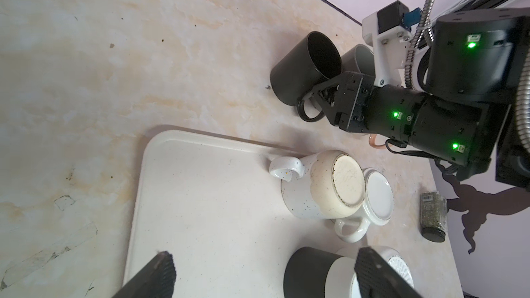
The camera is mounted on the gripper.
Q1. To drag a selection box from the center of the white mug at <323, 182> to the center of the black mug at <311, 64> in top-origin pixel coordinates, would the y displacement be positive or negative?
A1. Negative.

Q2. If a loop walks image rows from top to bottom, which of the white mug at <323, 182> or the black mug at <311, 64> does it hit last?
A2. The white mug.

